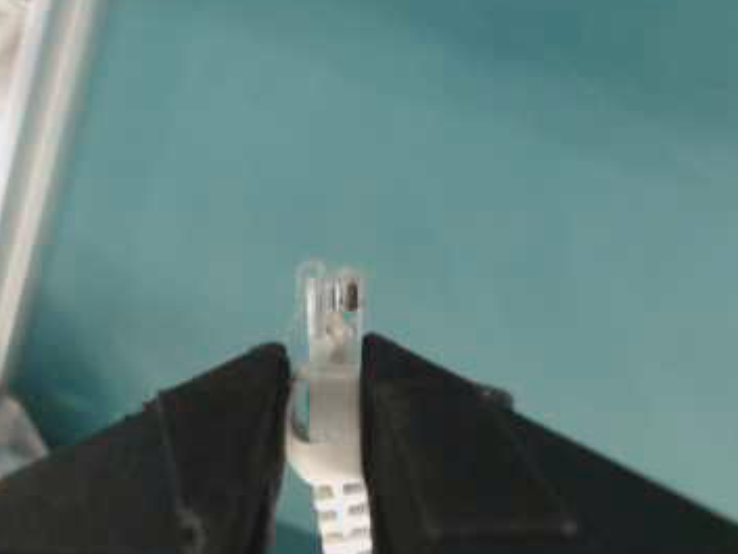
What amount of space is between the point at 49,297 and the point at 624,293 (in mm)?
98

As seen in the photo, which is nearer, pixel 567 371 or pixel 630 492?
pixel 630 492

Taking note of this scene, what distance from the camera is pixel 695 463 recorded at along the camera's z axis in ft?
0.73

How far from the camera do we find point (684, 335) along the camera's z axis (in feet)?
0.73

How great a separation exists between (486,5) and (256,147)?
4.4cm

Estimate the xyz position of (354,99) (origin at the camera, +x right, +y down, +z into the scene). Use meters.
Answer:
(-0.002, -0.029, 0.224)

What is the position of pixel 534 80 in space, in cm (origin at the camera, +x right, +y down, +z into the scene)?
(2.6, -3.1, 22.0)

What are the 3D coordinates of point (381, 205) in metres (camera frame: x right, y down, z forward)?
(0.002, -0.012, 0.226)

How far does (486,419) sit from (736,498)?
12.1 centimetres

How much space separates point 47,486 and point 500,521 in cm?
3.2

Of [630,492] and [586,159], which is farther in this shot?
[586,159]

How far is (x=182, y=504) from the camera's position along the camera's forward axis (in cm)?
9.4

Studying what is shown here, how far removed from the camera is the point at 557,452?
107 millimetres

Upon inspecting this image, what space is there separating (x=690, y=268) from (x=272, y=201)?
0.227 feet

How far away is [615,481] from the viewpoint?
0.332 ft

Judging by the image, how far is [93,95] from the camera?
230mm

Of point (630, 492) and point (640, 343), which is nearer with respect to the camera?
point (630, 492)

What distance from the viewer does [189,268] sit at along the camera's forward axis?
0.23m

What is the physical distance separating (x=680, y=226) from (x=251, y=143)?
7.1 cm

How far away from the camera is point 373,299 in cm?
22.8

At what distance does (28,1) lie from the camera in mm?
197
